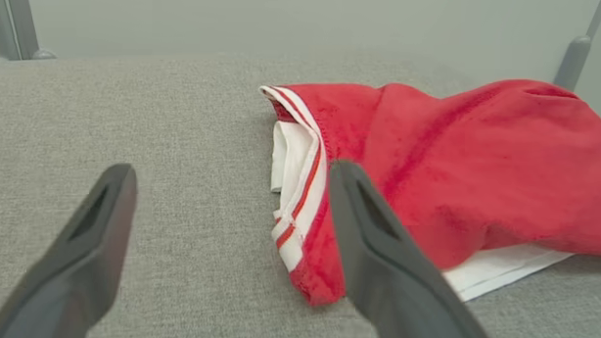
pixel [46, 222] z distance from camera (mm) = 239
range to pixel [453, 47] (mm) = 884
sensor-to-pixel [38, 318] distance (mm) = 66
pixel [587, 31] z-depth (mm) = 931
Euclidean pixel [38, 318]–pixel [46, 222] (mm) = 198
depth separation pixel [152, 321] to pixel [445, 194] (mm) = 49
